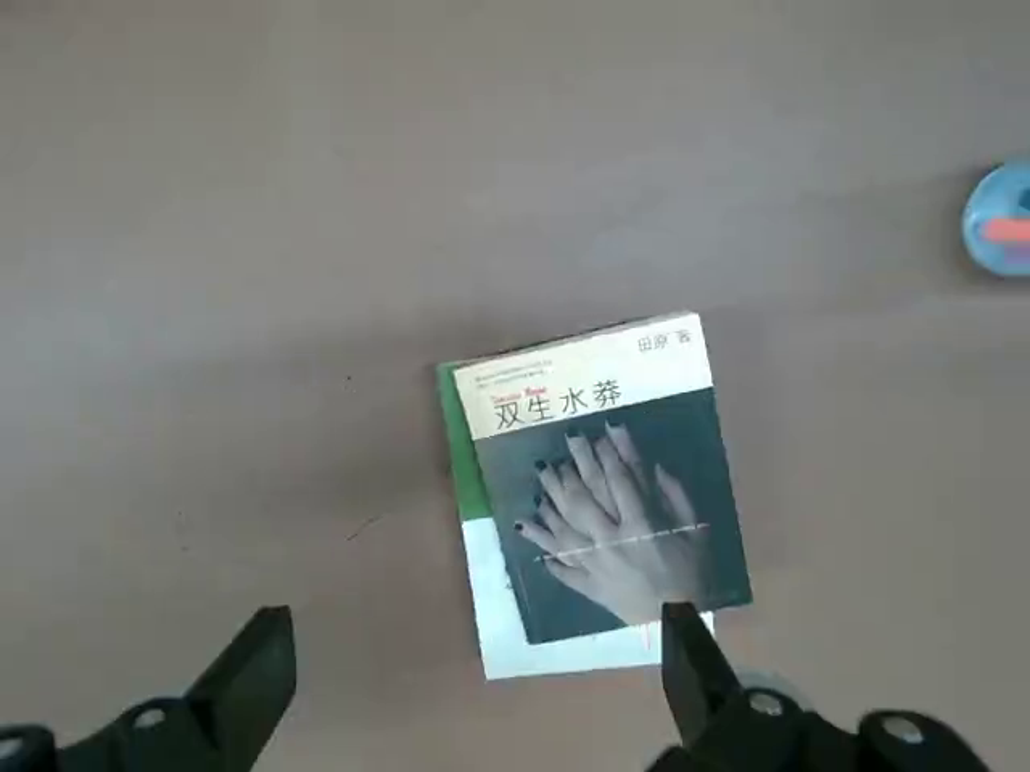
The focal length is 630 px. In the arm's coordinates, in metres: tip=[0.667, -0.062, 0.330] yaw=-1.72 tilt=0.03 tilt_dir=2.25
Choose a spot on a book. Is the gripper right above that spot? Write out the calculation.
Book: at (591, 473)
Going straight down, the gripper lands at: (513, 414)
Offset right in the picture: about 0.053 m
Offset up in the picture: about -0.043 m
Picture right, in the arm's axes = (cos(yaw), sin(yaw)) = (cos(-1.72), sin(-1.72)) = (-0.149, -0.989)
Picture up, in the arm's axes = (-sin(yaw), cos(yaw)) = (0.989, -0.149)
Move = offset right * picture right + offset up * picture up = 0.053 * (-0.149, -0.989) + (-0.043) * (0.989, -0.149) = (-0.050, -0.046) m
Goal = tip + move = (0.667, -0.062) + (-0.050, -0.046) = (0.617, -0.108) m
Distance to move = sqrt((-0.050)^2 + (-0.046)^2) = 0.068 m
Lined up (within 0.02 m)? 0.068 >= 0.02, so no
